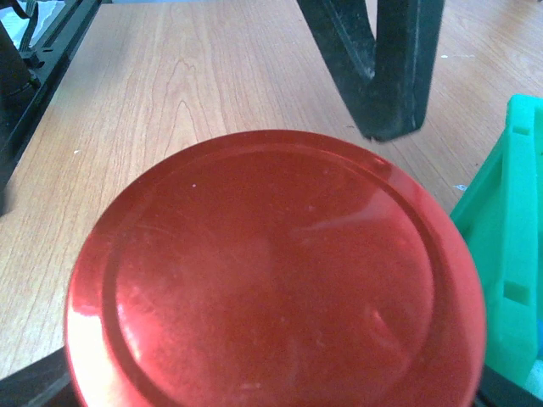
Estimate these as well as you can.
Between the spot at pixel [390, 41] and the spot at pixel [289, 103], which is further from where the shot was taken?
Answer: the spot at pixel [289, 103]
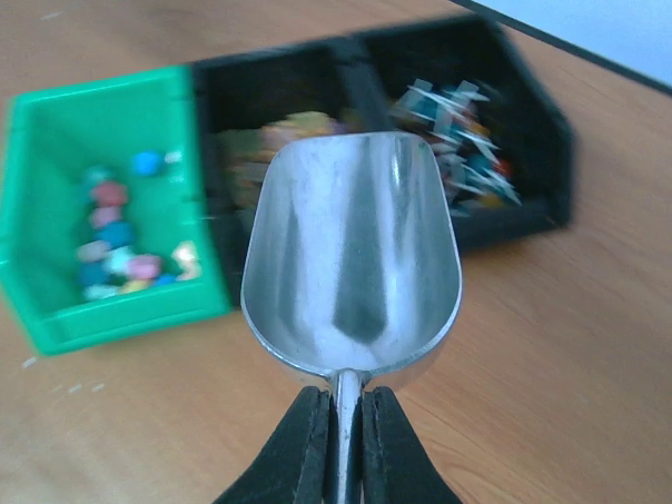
Between the spot at pixel [228, 152] and the spot at pixel [69, 42], which is further from where the shot was taken?
Answer: the spot at pixel [69, 42]
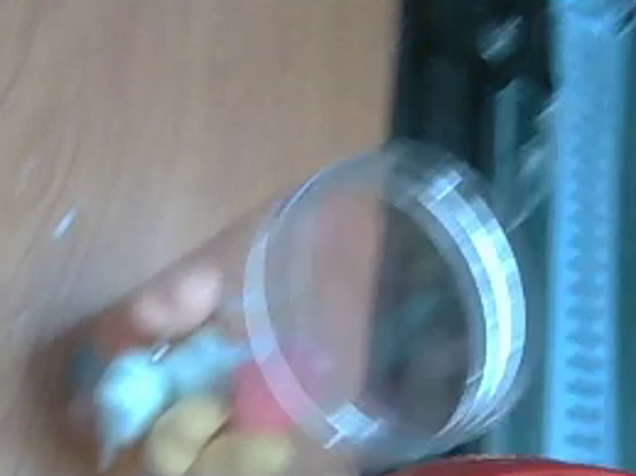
Between the spot at pixel [121, 219] and the spot at pixel [622, 219], which is further from where the shot was taken?
Answer: the spot at pixel [622, 219]
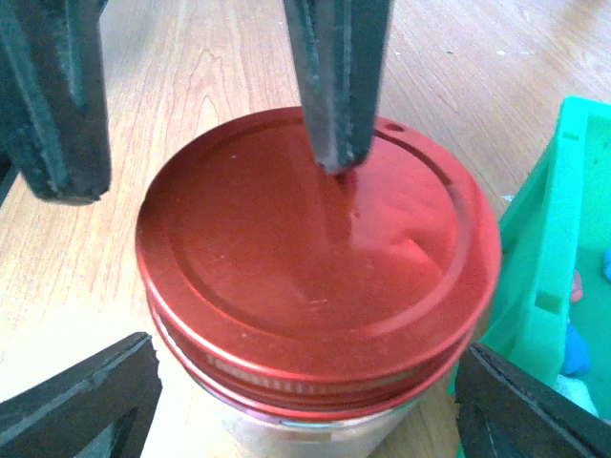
Between the spot at pixel [477, 199] and the spot at pixel [437, 62], which is further from where the shot was taken?
Answer: the spot at pixel [437, 62]
